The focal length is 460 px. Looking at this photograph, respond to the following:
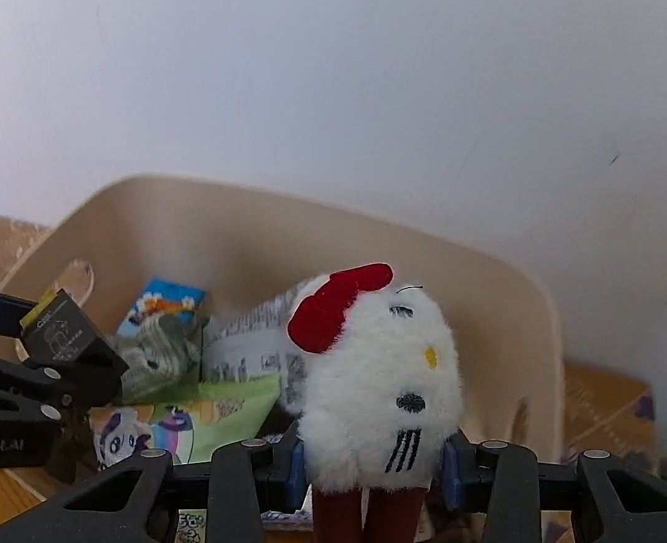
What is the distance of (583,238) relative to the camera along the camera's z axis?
255 millimetres

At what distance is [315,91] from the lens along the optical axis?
250 millimetres

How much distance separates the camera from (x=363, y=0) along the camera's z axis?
20.6 centimetres

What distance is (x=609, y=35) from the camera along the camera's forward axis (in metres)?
0.173

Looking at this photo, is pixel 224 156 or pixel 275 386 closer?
pixel 275 386

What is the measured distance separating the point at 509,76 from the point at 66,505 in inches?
9.59

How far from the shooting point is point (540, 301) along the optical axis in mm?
215

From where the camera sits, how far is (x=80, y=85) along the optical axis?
28.9 centimetres

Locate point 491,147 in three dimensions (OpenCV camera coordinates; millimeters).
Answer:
(86, -70, 239)

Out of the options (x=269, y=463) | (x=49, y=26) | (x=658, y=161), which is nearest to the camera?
(x=269, y=463)

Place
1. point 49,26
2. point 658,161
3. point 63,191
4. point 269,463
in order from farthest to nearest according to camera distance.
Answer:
point 63,191
point 49,26
point 658,161
point 269,463

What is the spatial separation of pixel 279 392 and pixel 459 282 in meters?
0.117

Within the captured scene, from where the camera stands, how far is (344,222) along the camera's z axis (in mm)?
260

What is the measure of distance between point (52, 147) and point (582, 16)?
1.315ft

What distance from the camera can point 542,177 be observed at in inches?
9.41

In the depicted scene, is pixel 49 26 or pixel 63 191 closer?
pixel 49 26

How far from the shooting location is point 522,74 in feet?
0.673

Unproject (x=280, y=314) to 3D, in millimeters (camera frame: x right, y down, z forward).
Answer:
(-32, 25, 270)

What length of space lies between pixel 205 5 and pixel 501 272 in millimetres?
227

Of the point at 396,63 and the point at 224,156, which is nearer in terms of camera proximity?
the point at 396,63

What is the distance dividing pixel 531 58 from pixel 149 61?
0.229 metres

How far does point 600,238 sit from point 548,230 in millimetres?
34

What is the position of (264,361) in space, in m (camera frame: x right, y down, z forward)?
(-0.038, 0.049, 0.246)
